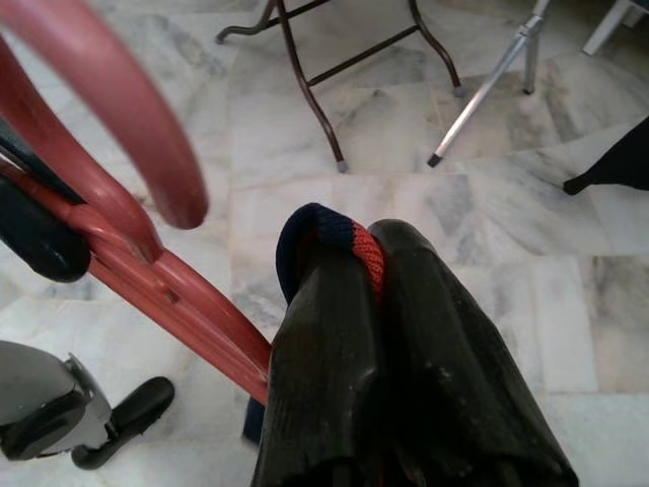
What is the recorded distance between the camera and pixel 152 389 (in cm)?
75.8

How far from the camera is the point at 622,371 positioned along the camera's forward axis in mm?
862

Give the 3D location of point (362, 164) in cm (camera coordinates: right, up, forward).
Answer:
(9.6, 18.8, 106.2)

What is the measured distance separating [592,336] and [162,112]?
1.041 m

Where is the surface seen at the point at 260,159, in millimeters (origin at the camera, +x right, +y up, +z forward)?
(-165, 199, 1052)

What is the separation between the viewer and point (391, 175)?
3.451 ft

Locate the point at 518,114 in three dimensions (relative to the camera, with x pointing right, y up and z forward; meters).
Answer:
(0.559, 0.358, 1.189)

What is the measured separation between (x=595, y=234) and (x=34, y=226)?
1.159 meters

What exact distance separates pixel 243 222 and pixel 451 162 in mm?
559

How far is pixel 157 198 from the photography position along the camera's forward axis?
9.0cm

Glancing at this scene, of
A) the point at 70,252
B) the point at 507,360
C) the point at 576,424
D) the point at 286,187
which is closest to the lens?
the point at 507,360

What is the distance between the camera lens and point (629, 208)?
104.8cm

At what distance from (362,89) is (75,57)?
1.202 m

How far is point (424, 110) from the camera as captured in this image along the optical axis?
117.0cm

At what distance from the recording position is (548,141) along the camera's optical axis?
114.3 cm

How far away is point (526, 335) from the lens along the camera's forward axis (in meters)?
0.883

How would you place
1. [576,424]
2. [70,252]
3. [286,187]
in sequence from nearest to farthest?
1. [70,252]
2. [576,424]
3. [286,187]

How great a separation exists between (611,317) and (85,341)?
1.123m

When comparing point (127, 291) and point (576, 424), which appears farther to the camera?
point (576, 424)

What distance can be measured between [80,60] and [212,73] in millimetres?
1244

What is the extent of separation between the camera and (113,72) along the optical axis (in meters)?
0.072

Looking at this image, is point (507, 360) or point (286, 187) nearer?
point (507, 360)

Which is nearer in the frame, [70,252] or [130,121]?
[130,121]
